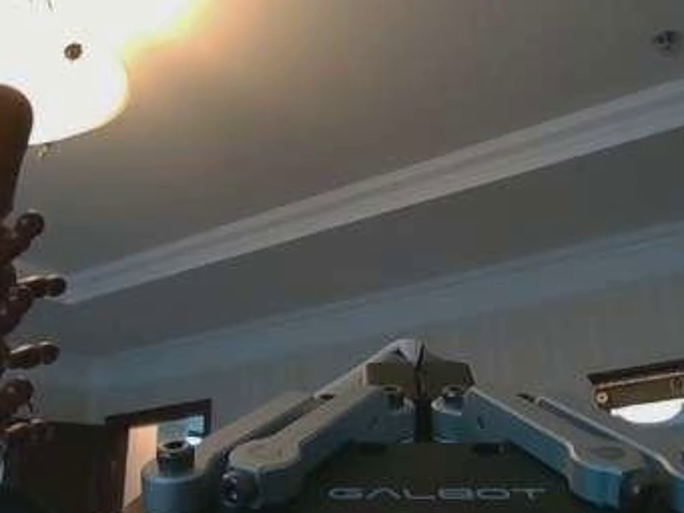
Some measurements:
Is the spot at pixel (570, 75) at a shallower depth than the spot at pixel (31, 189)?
Yes
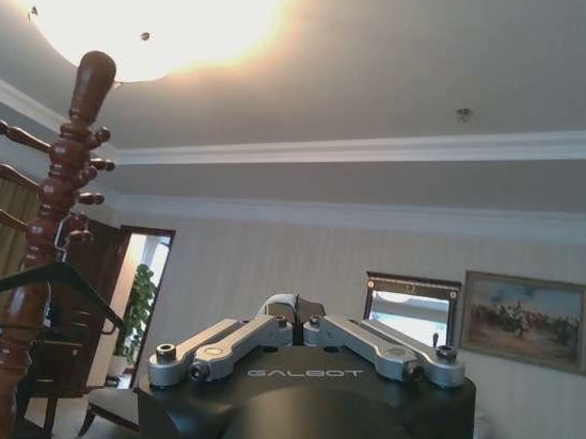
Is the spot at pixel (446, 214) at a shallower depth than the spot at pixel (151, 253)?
Yes
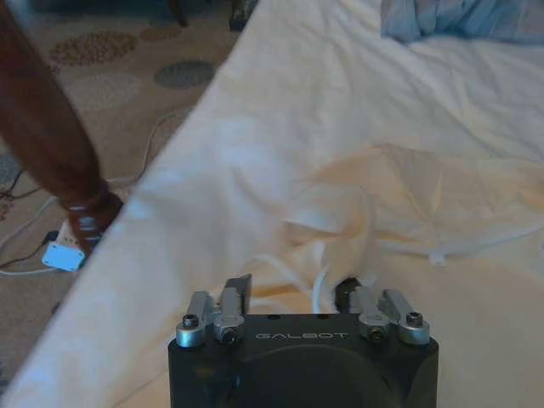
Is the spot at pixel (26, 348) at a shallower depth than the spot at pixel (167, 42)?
Yes
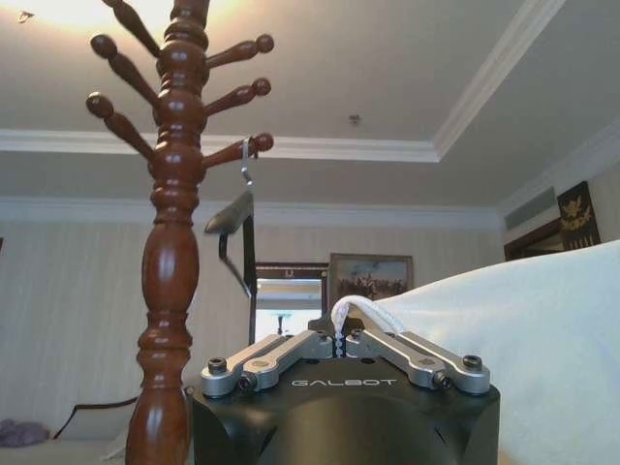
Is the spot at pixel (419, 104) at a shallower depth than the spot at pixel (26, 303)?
Yes
